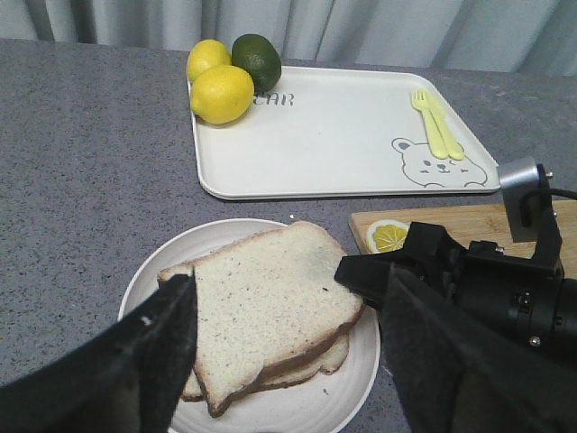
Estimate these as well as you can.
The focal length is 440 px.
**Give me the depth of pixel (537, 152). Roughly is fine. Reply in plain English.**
Close to 25 inches.

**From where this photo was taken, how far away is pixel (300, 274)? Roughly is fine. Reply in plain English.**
Around 13 inches.

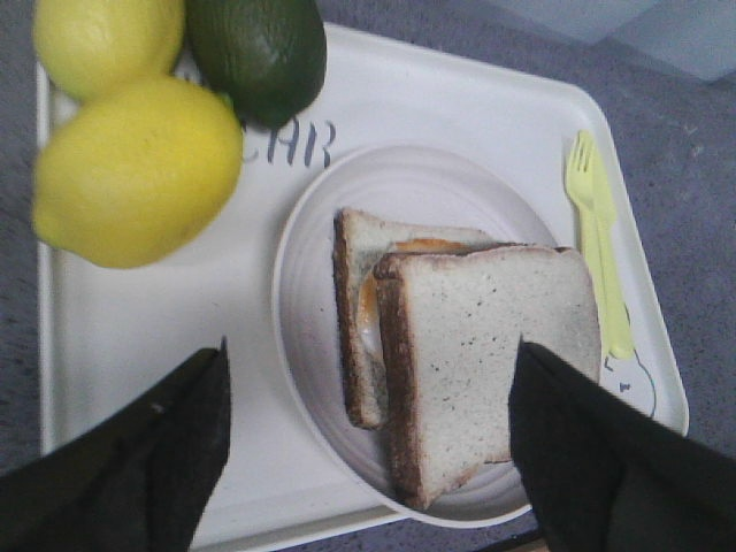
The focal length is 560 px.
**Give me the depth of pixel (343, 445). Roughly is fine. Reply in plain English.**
Close to 10 inches.

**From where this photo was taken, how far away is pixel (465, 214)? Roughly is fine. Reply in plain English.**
Around 14 inches.

